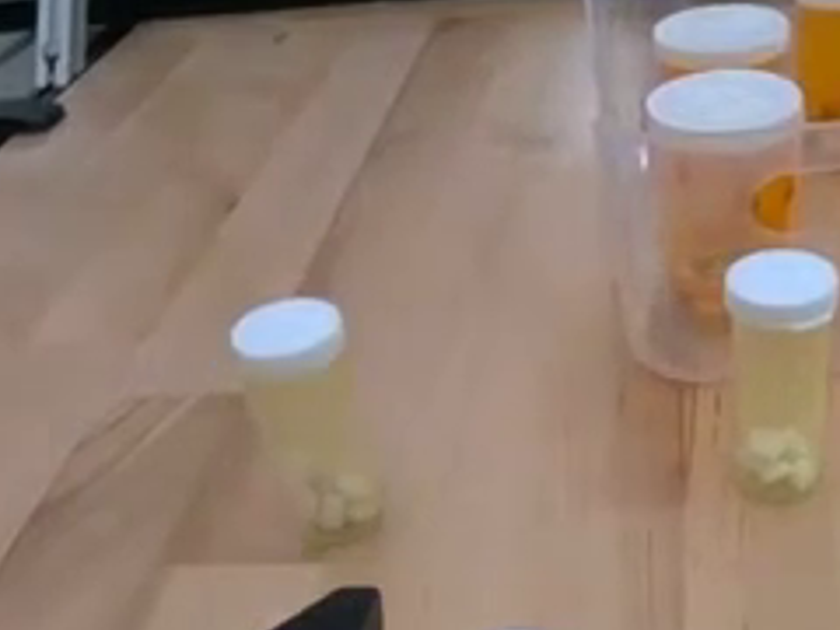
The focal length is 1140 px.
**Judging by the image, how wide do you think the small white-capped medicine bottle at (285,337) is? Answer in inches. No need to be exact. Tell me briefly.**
Roughly 1 inch.

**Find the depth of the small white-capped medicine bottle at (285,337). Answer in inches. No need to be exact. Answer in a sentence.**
The depth is 10 inches.

